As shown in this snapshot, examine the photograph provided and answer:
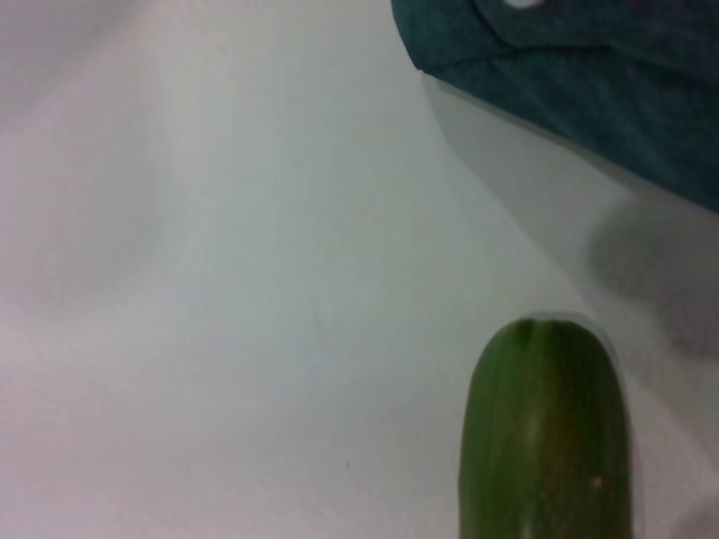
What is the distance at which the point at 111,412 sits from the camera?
22.5 centimetres

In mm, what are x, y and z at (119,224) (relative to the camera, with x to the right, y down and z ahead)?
(-84, -17, 231)

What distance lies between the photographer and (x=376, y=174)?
0.22m

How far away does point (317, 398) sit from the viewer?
0.706ft

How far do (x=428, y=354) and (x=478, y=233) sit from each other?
41mm

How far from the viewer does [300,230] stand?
8.70 inches

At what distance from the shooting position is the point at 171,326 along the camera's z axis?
22.5cm

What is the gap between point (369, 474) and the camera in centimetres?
21.1

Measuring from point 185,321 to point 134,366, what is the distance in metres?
0.02

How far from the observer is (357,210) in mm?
218

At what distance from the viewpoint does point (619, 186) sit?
0.20 m

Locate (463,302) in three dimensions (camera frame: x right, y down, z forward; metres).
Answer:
(0.030, 0.009, 0.210)

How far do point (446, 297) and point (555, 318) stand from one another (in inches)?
1.30

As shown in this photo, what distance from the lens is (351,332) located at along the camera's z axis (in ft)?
0.71

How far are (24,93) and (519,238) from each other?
178 mm

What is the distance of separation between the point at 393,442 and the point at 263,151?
0.339 feet

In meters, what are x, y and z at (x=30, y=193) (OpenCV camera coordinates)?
(-0.116, -0.027, 0.238)

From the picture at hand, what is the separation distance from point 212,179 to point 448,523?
0.13 meters
